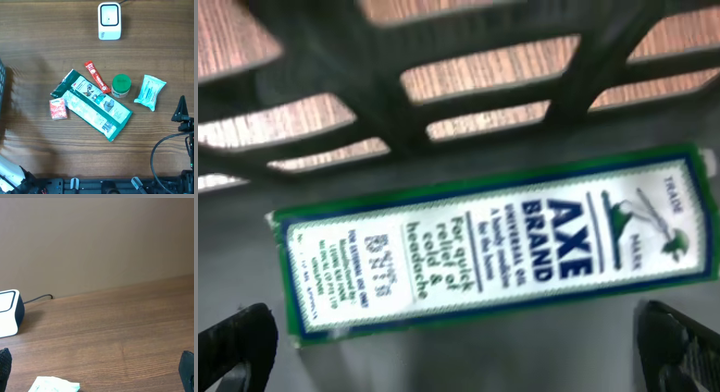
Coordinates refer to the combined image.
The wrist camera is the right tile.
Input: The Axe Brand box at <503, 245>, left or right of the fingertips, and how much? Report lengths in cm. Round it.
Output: right 1 centimeter
